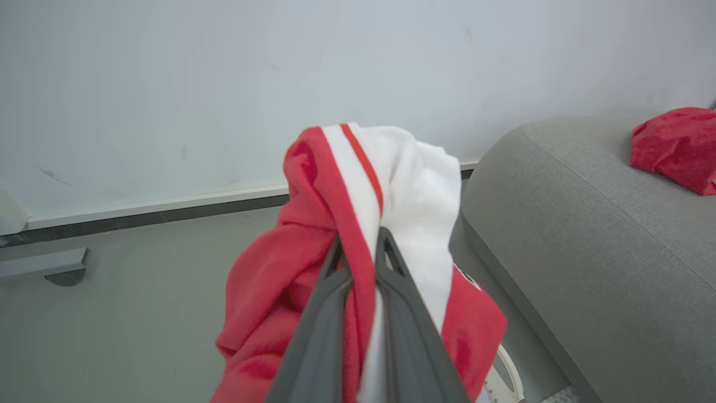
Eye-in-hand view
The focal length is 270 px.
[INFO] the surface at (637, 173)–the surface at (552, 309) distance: 257 millimetres
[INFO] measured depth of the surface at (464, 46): 619 millimetres
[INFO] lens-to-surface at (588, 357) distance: 421 millimetres
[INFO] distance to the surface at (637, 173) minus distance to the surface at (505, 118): -408 millimetres
